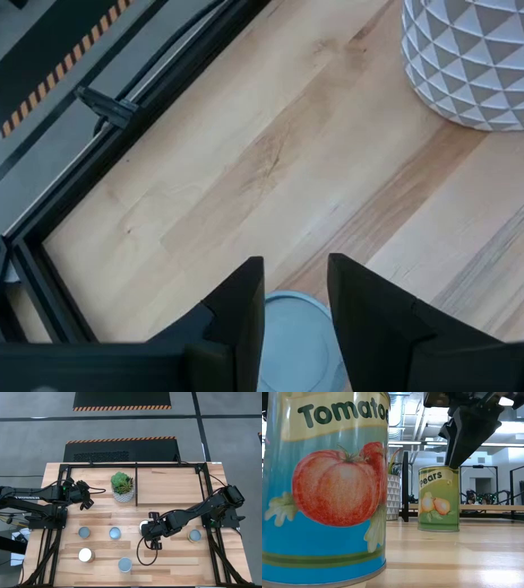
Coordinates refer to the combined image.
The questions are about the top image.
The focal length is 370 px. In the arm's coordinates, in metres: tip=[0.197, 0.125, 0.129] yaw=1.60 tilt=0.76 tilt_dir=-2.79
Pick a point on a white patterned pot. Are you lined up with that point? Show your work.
White patterned pot: at (505, 58)
Spot straight below the gripper: (343, 312)
Offset right in the image ≈ 0.095 m
Offset up in the image ≈ 0.110 m
Image right, in the arm's axes = (cos(yaw), sin(yaw)) = (cos(1.60), sin(1.60)) = (-0.029, 1.000)
Image up, in the arm's axes = (-sin(yaw), cos(yaw)) = (-1.000, -0.029)
Move = offset right · image right + offset up · image up = 0.095 · (-0.029, 1.000) + 0.110 · (-1.000, -0.029) = (-0.113, 0.092) m
Goal = tip + move = (0.197, 0.125) + (-0.113, 0.092) = (0.084, 0.217) m
Length of the move = √((-0.113)² + 0.092²) = 0.146 m
Lined up (within 0.02 m)? 0.146 ≥ 0.02, so no
